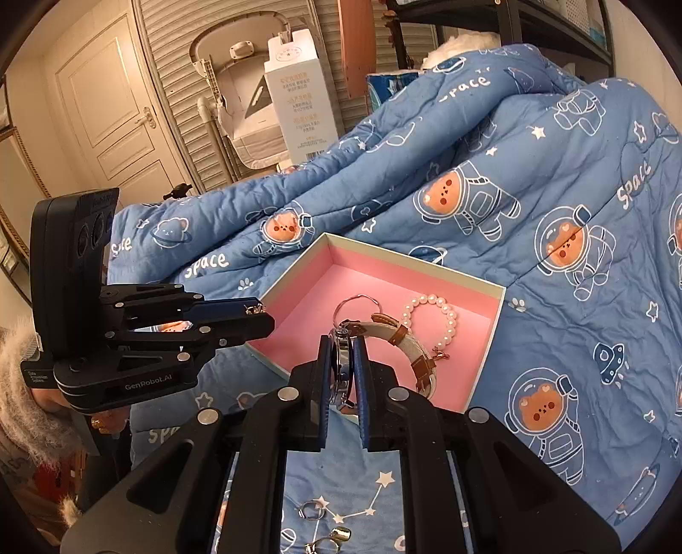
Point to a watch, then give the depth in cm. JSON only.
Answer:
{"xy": [341, 363], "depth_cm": 11.6}

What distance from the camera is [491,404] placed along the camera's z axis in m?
0.17

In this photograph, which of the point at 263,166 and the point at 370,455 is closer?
the point at 370,455

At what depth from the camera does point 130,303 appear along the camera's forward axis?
14.0 centimetres

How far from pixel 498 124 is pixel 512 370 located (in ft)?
0.92

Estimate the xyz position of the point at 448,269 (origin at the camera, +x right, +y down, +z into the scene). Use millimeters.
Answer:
(97, -5, 223)

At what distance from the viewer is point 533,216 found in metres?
0.21

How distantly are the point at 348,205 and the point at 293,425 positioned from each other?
0.27 metres

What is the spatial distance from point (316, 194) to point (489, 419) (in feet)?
0.97

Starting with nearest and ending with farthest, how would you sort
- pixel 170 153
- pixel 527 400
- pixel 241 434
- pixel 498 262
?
pixel 241 434 → pixel 527 400 → pixel 498 262 → pixel 170 153

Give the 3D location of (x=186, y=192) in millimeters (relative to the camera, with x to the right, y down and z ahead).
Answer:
(-989, -532, 1422)

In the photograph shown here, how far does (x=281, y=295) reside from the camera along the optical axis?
0.26 metres

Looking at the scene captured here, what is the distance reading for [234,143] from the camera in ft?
3.25

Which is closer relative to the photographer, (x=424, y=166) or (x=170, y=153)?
(x=424, y=166)

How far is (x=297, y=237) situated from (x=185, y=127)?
51.05 inches

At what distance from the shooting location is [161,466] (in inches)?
1.65

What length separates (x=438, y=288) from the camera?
24.6 centimetres

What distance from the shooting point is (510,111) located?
22.2cm
